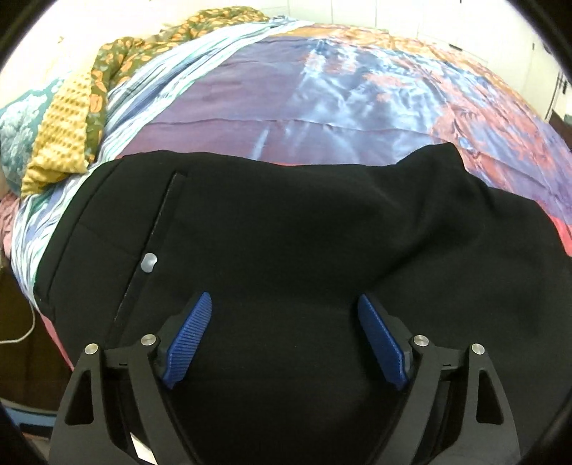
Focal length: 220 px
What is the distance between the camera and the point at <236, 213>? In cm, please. About 10.5 centimeters
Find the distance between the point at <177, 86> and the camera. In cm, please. About 30.2 centimeters
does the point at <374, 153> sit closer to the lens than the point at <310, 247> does Nope
